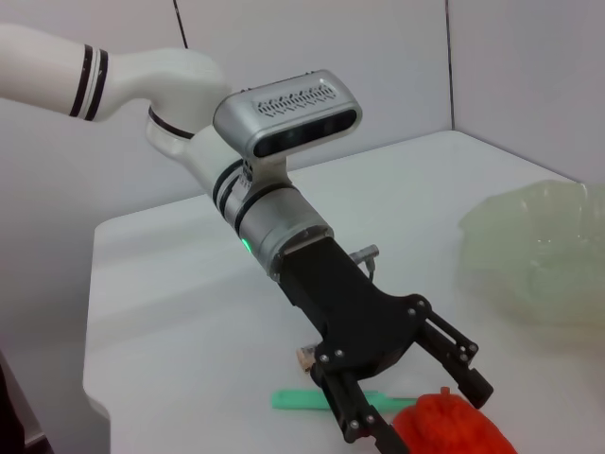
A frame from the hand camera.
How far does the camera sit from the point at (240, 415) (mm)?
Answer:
About 446 millimeters.
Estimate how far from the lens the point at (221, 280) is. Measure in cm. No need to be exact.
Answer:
64 centimeters, roughly.
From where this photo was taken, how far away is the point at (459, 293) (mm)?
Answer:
Roughly 543 millimeters.
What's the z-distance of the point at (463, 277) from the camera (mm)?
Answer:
565 millimeters from the camera.
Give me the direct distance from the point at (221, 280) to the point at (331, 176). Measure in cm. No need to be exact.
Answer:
That's roughly 30 centimeters.
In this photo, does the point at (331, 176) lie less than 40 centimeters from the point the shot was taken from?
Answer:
No
